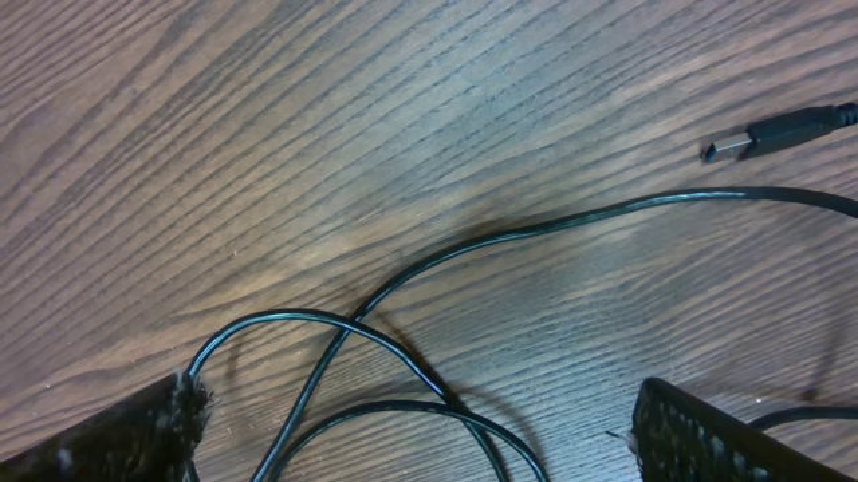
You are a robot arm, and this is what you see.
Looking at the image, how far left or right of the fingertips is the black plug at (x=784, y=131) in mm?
right: 135
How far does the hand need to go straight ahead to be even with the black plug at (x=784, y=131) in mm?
94
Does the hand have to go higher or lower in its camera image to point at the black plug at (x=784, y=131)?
up
